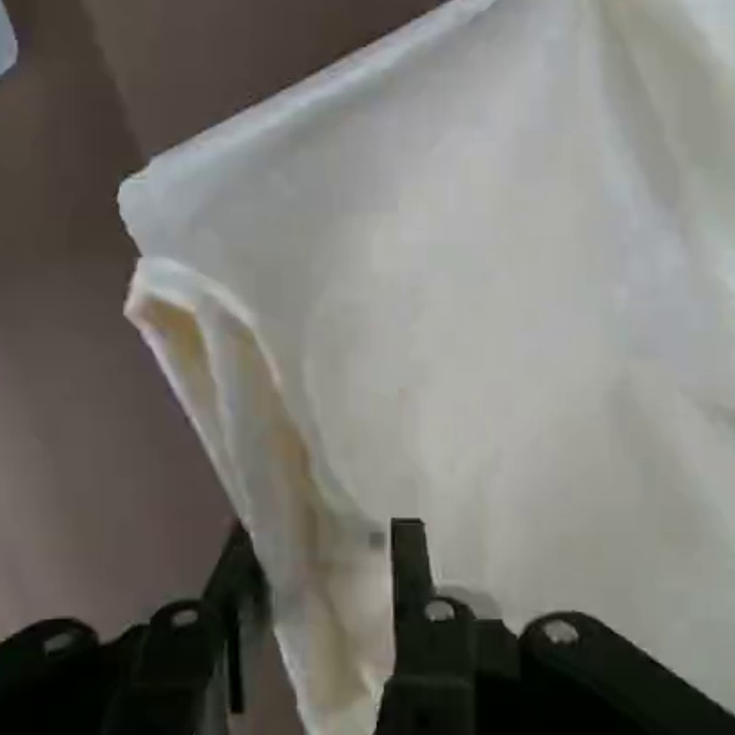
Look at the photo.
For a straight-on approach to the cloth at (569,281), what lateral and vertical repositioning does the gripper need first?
Right: 7.5 cm, then up: 5.2 cm.
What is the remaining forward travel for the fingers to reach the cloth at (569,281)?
About 8.7 cm.
